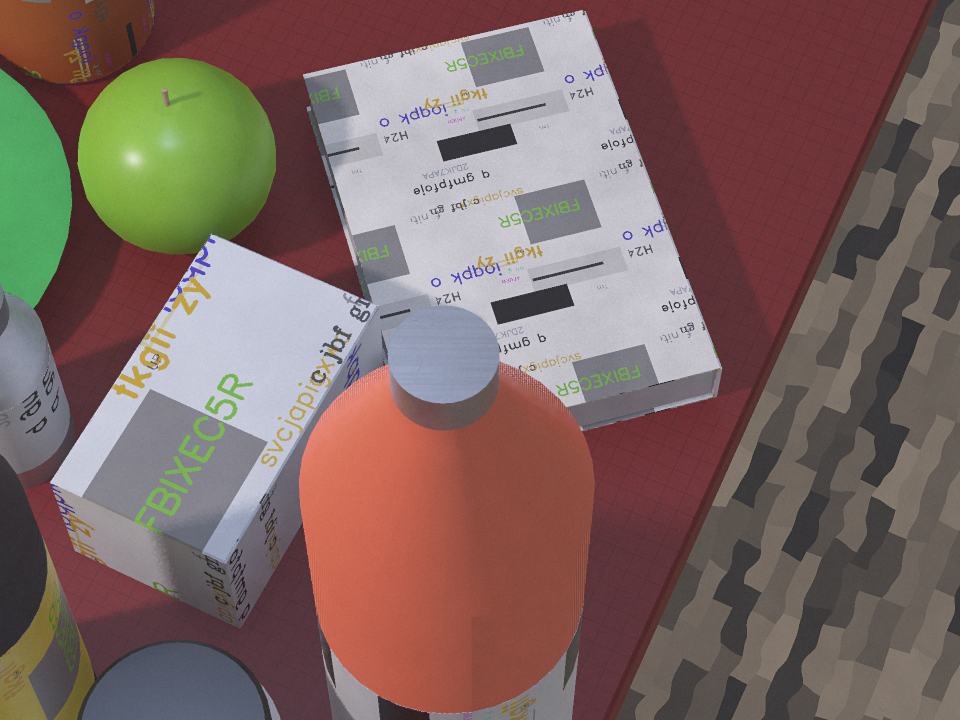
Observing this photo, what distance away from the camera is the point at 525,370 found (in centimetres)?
95.4

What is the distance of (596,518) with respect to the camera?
95.0 cm

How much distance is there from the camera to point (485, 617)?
68.1 centimetres

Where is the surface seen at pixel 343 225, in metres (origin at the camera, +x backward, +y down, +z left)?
(-1.016, -0.058, 0.059)

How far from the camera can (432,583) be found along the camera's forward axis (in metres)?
0.67

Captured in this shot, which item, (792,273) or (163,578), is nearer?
(163,578)

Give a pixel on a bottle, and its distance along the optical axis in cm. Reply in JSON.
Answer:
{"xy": [448, 533], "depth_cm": 66.2}

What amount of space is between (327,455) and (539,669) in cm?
11.1

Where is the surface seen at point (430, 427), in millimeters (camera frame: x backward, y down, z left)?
(-637, 18, 13)

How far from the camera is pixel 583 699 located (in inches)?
35.93

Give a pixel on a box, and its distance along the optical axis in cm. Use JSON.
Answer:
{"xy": [215, 429], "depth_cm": 89.7}

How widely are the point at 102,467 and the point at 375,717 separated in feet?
0.58

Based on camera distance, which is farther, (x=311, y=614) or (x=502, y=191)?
(x=502, y=191)

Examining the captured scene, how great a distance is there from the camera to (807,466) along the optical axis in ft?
6.48

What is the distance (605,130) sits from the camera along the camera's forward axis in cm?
101.0

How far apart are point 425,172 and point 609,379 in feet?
0.41

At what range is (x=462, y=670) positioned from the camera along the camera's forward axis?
28.13 inches

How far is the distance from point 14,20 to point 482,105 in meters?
0.20
